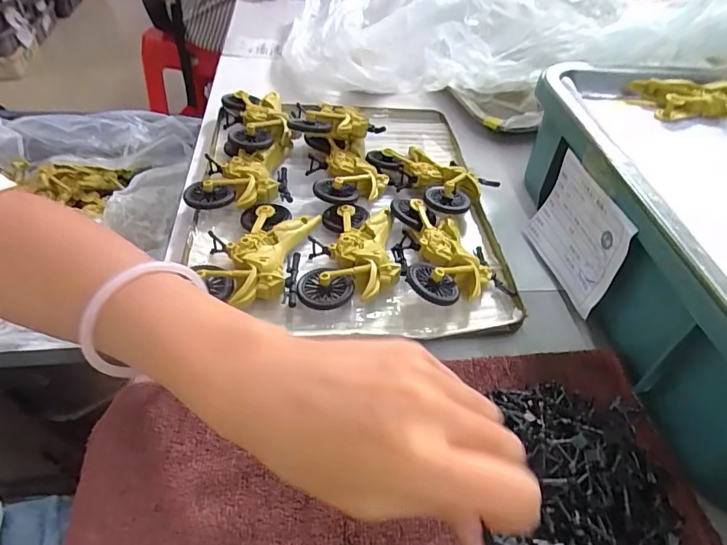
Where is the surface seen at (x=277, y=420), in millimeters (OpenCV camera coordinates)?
(-33, 57, 176)

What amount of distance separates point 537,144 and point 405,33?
0.17 meters

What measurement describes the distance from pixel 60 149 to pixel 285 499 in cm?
65.5

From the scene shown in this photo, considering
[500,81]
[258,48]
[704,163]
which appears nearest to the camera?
[704,163]

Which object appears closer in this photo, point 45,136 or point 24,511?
point 24,511

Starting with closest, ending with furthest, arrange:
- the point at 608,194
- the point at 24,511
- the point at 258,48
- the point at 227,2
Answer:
the point at 608,194
the point at 24,511
the point at 258,48
the point at 227,2

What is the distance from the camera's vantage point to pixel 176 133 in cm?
68.1

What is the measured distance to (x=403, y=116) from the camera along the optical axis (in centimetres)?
49.9

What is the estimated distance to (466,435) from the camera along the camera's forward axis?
0.523ft

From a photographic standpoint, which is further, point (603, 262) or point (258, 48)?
point (258, 48)

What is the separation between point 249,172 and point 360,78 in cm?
19.9

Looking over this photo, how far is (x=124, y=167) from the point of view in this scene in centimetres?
65.8

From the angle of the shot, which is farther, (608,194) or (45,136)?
(45,136)

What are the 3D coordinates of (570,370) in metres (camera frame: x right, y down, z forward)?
(0.136, 0.065, 0.295)

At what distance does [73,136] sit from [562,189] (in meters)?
0.66

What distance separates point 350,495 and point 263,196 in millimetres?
267

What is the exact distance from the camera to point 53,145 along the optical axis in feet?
2.21

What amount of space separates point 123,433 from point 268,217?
0.591 feet

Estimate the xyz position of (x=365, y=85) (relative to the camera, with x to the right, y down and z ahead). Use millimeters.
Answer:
(3, -205, 515)

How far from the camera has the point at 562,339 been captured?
0.31 metres

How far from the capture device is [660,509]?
22.2cm

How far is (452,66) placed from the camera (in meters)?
0.49

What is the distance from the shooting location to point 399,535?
221 millimetres
